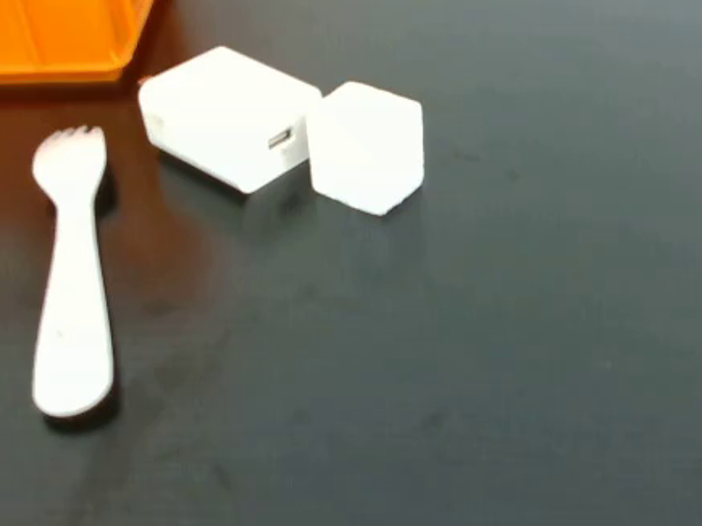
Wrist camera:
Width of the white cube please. around 4.2 cm
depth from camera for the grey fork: around 32.3 cm
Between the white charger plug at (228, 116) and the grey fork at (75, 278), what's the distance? around 8.3 cm
